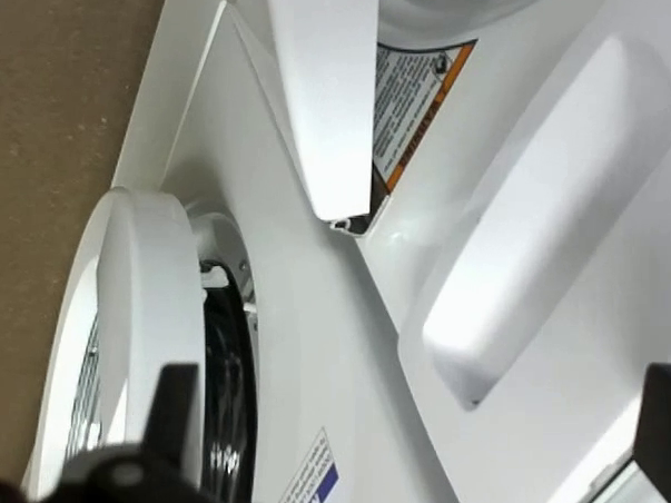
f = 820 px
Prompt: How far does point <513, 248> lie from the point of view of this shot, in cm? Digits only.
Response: 24.2

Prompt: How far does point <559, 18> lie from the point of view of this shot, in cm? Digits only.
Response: 27.3

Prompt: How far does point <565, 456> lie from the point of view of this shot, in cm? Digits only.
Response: 20.0

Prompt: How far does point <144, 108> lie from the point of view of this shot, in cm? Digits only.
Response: 92.3

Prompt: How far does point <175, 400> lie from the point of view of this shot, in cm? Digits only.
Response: 13.5

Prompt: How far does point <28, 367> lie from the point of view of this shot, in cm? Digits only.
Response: 120.2

